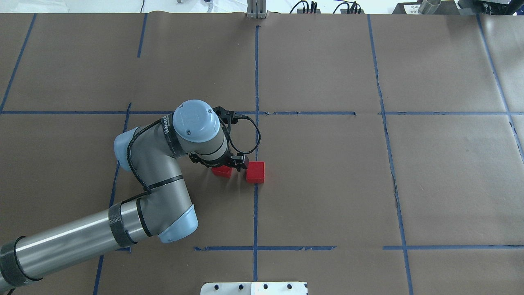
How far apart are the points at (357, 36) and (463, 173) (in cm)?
55.5
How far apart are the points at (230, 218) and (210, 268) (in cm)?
13.4
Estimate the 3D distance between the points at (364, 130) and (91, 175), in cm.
81.8
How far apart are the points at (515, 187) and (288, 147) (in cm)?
65.8
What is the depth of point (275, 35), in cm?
101.0
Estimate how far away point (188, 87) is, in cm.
92.9
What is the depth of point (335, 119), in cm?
89.0
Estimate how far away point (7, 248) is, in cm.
46.8
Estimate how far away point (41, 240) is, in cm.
47.4
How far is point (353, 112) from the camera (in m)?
0.899
